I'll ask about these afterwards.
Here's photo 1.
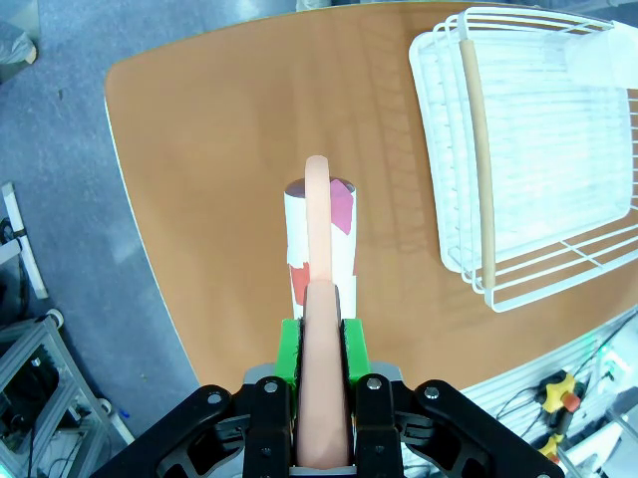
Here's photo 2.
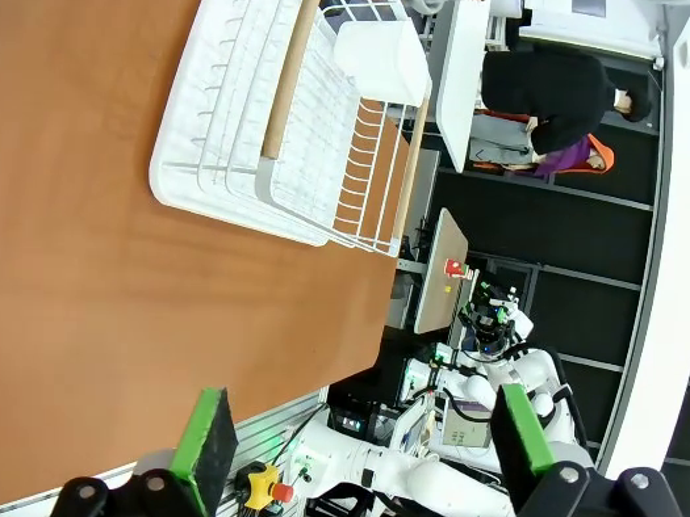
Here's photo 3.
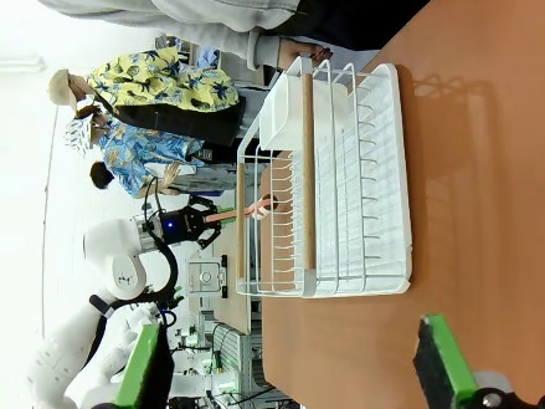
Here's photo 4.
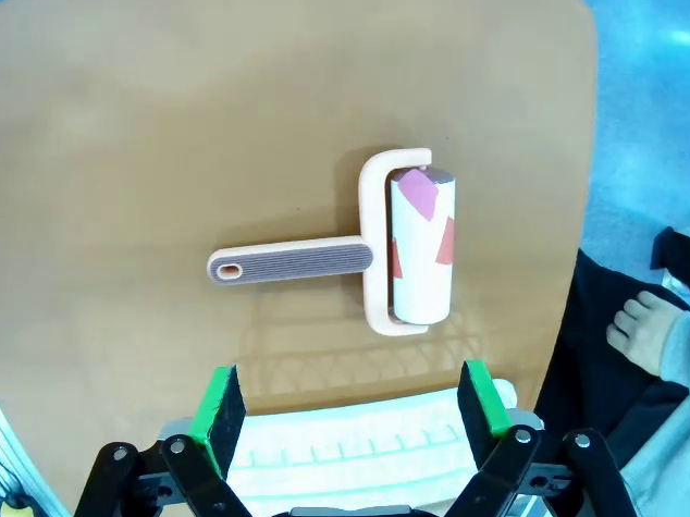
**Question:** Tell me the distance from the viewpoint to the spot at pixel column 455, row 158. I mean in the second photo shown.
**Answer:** Roughly 1631 mm.

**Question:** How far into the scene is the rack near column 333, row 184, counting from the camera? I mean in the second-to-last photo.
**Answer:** The camera is 806 mm from the rack near column 333, row 184.

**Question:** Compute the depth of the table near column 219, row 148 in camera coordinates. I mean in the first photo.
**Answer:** Somewhere near 393 mm.

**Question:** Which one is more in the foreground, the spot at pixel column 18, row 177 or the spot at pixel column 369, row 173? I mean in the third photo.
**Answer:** Pretty sure it's the spot at pixel column 369, row 173.

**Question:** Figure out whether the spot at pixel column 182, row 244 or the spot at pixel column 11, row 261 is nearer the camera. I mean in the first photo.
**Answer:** The spot at pixel column 182, row 244, by the look of it.

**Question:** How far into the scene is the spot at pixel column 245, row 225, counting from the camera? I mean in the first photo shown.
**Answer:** I'd say 424 mm.

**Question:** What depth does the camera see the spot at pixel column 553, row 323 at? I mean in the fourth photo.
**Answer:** Somewhere near 354 mm.

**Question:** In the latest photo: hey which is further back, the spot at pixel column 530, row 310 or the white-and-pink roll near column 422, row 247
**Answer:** That's the spot at pixel column 530, row 310.

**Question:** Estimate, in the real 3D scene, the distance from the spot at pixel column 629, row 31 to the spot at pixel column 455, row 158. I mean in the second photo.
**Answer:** 4080 mm

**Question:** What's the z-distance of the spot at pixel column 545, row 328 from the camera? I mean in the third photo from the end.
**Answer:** I'd estimate 4785 mm.

